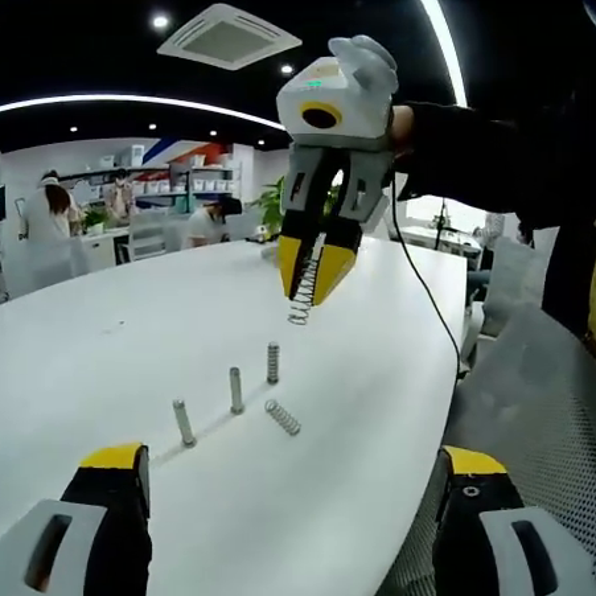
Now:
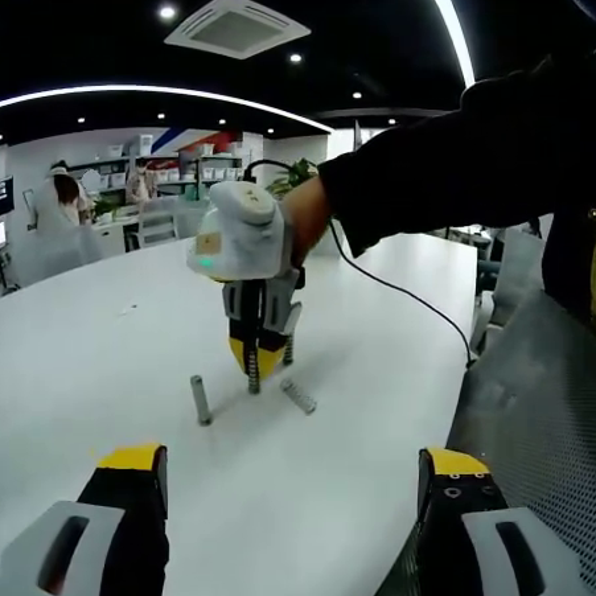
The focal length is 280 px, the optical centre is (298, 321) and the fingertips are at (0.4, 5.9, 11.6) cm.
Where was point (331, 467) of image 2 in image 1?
[316, 488]
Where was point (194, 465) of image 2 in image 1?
[179, 485]
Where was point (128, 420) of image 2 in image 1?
[113, 440]
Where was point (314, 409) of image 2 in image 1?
[299, 431]
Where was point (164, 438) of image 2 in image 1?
[146, 440]
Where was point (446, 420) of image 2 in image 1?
[436, 434]
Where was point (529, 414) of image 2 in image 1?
[526, 421]
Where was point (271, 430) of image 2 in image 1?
[256, 451]
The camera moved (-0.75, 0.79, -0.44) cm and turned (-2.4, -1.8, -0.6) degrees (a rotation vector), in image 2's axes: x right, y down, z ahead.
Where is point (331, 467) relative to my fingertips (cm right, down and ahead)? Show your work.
Match in image 1: (316, 488)
Lens distortion: too large to triangulate
Estimated depth: about 23.2 cm
Right of the camera: about 3.0 cm
Down from the camera: about 13.4 cm
From the fingertips = (right, down, depth) - fingertips = (3.0, 13.4, 23.2) - (0.4, 5.9, 11.6) = (2.6, 7.5, 11.6) cm
Would the fingertips close on that exact spot? no
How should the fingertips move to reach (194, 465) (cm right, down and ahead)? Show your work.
Match in image 1: (179, 485)
Lens distortion: too large to triangulate
Estimated depth: about 22.2 cm
Right of the camera: about -9.6 cm
Down from the camera: about 13.3 cm
From the fingertips = (right, down, depth) - fingertips = (-9.6, 13.3, 22.2) - (0.4, 5.9, 11.6) = (-10.0, 7.4, 10.6) cm
Would the fingertips close on that exact spot? no
